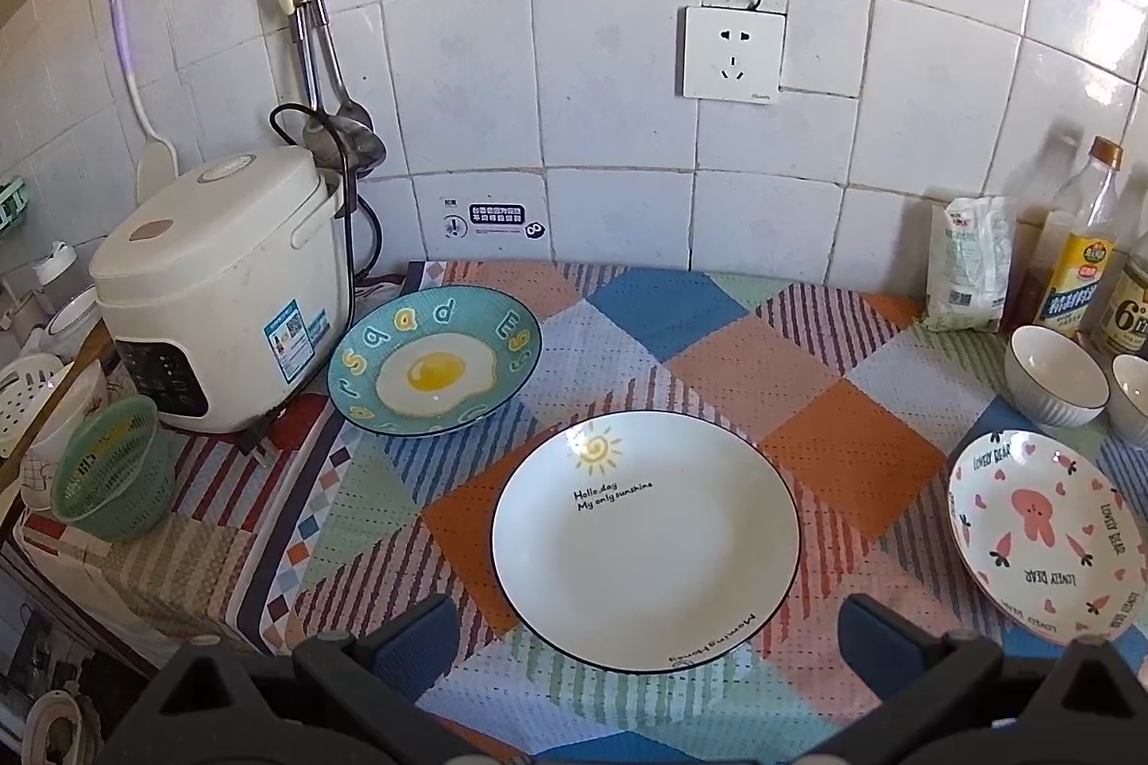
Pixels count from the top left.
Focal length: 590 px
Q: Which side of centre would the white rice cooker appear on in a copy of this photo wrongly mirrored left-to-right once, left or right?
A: Right
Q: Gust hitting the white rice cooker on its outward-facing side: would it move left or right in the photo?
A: Right
